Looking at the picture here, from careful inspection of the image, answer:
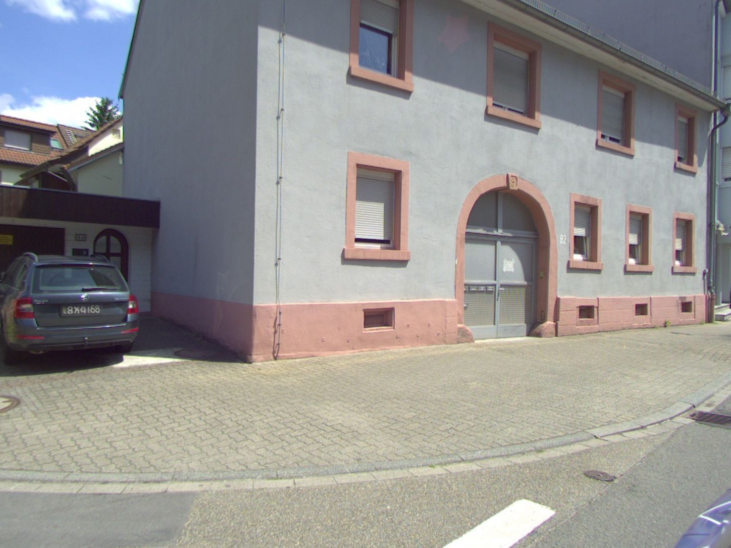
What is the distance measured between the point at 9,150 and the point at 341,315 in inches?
1168

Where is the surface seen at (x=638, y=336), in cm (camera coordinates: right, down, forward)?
(615, 136, 1182)

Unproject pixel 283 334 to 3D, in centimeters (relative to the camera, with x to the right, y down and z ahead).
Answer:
(-129, 91, 754)

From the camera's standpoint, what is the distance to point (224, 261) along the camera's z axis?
822 centimetres

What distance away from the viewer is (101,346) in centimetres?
657

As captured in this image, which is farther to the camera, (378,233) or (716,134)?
(716,134)

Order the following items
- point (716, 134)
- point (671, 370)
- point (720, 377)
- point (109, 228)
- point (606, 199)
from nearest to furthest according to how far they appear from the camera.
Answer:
point (720, 377), point (671, 370), point (109, 228), point (606, 199), point (716, 134)

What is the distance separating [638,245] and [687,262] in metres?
2.68

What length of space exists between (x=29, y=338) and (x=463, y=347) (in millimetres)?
6904

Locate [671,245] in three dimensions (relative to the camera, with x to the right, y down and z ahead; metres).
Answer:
(8.77, -0.80, 15.10)

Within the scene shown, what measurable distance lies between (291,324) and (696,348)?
817cm

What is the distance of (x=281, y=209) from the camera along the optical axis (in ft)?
24.6

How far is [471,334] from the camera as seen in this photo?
10.1 metres

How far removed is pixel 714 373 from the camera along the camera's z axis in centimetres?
824

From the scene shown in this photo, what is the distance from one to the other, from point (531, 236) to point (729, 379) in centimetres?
477

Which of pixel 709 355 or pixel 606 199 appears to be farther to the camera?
pixel 606 199

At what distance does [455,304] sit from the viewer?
9772mm

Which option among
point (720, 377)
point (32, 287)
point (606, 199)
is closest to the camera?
point (32, 287)

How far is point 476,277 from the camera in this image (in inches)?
421

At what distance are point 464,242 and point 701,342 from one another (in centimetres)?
546

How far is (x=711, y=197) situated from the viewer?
16.5m

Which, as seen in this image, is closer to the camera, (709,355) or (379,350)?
(379,350)

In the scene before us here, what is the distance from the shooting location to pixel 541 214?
1166 cm
